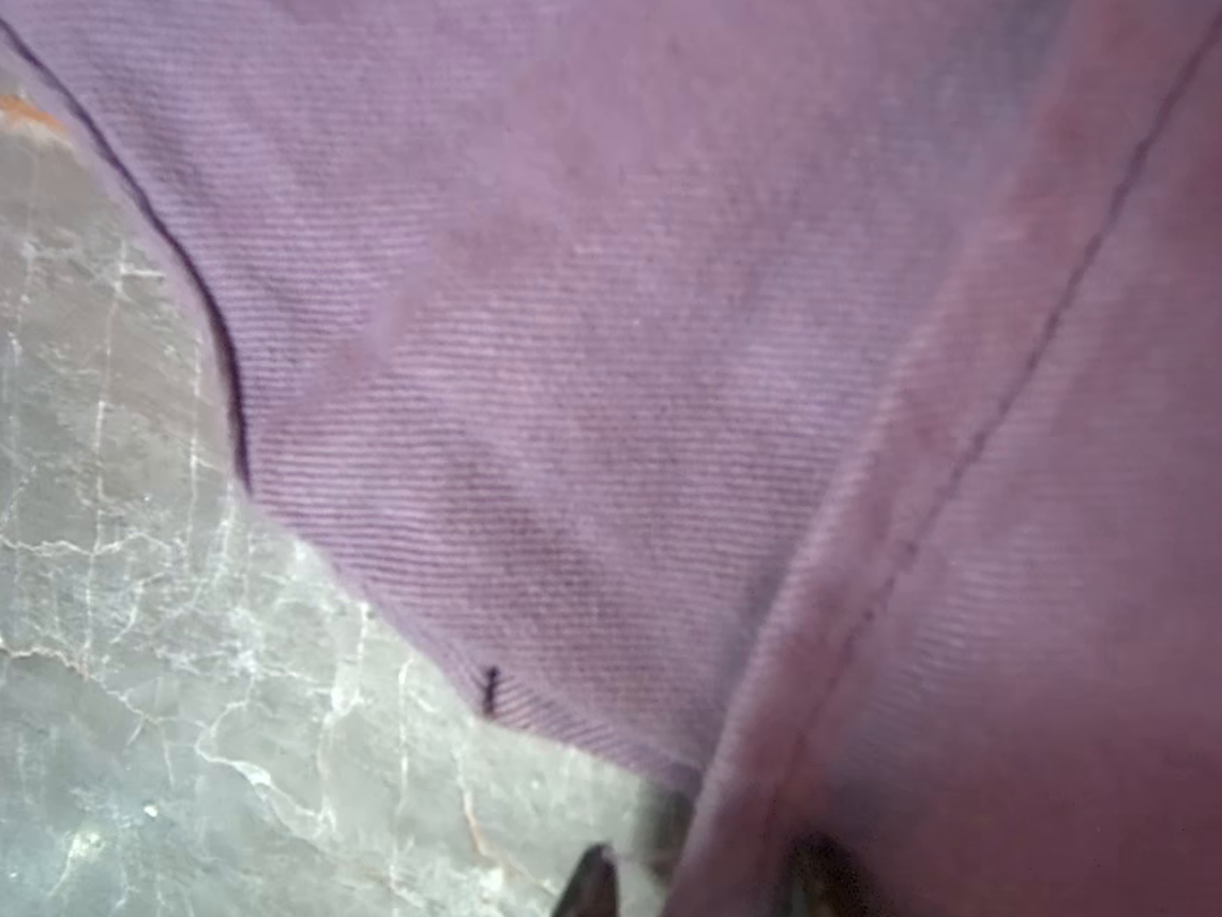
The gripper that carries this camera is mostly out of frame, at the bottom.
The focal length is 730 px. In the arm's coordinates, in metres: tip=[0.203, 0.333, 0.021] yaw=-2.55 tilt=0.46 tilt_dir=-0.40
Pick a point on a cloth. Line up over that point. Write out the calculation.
Cloth: pixel (1088, 481)
Spot straight below the gripper: (687, 892)
Offset right in the image ≈ 0.045 m
Offset up in the image ≈ 0.051 m
Image right, in the arm's axes = (cos(yaw), sin(yaw)) = (cos(-2.55), sin(-2.55)) = (-0.830, -0.558)
Image up, in the arm's axes = (-sin(yaw), cos(yaw)) = (0.558, -0.830)
Move = offset right × image right + offset up × image up = 0.045 × (-0.830, -0.558) + 0.051 × (0.558, -0.830) = (-0.009, -0.067) m
Target = tip + move = (0.203, 0.333) + (-0.009, -0.067) = (0.194, 0.266) m
Length of the move = √((-0.009)² + (-0.067)²) = 0.068 m
Lined up before the move (within 0.02 m)? 0.068 ≥ 0.02, so no
